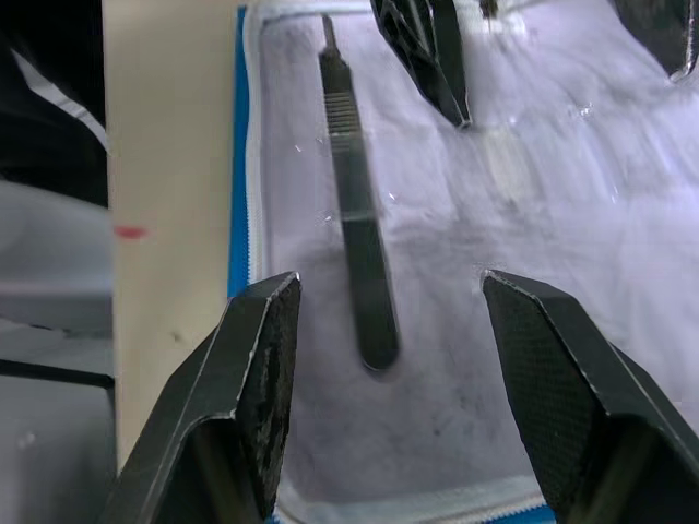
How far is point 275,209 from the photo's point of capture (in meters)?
0.12

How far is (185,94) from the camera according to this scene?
14.3 cm

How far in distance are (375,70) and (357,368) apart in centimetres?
9.6

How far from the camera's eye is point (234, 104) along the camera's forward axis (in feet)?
0.46

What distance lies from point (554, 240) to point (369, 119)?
0.208 ft

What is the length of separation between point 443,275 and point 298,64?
3.38 inches

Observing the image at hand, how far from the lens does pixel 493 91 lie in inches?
5.38

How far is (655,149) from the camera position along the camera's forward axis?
12.6 cm

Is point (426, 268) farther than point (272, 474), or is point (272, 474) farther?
point (426, 268)

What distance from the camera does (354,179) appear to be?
12.1cm

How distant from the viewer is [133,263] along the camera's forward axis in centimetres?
11.5

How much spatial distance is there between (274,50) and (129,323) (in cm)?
9.8

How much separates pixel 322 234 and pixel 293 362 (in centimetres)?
3.5

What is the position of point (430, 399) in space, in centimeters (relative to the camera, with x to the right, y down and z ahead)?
(1.8, 3.2, 9.6)

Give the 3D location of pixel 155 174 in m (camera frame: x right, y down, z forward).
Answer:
(-0.058, -0.025, 0.128)

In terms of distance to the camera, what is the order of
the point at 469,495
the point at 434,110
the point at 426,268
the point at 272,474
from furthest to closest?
the point at 434,110, the point at 426,268, the point at 469,495, the point at 272,474

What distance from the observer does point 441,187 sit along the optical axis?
12.0 centimetres

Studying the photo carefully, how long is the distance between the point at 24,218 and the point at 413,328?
0.31 meters

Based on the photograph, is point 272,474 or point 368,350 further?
point 368,350

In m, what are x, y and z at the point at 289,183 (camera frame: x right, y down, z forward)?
(-0.017, -0.020, 0.120)

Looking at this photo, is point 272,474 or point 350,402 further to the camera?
point 350,402

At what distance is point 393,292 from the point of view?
0.350 ft

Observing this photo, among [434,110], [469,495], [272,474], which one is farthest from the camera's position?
[434,110]
